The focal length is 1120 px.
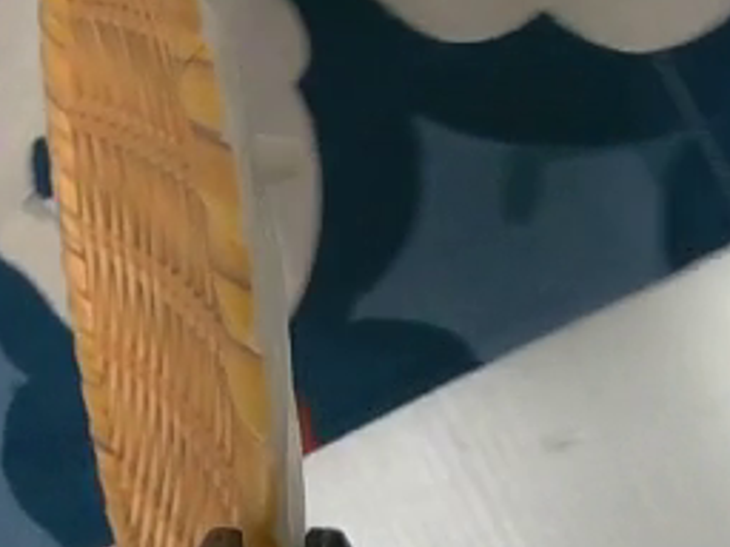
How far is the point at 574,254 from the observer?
28.0cm

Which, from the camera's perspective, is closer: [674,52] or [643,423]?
[674,52]

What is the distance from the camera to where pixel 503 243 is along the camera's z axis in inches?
11.33

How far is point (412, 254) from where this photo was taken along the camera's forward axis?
0.983 feet

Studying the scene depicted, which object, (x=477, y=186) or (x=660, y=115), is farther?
(x=477, y=186)

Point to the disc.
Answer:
(146, 186)

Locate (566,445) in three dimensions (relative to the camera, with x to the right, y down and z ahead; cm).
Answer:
(5.3, 4.6, 29.6)

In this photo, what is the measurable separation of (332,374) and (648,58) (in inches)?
4.79

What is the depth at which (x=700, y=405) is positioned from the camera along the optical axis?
27.8cm

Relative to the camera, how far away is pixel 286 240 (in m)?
0.315

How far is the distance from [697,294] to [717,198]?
0.024 meters

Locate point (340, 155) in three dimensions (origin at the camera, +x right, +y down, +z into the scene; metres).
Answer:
(-0.007, -0.031, 0.301)

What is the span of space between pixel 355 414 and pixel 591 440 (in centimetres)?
6.9

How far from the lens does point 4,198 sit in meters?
0.356

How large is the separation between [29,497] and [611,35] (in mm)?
255

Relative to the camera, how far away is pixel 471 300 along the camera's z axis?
0.296 metres

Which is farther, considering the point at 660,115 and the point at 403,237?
the point at 403,237

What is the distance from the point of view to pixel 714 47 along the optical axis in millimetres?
255
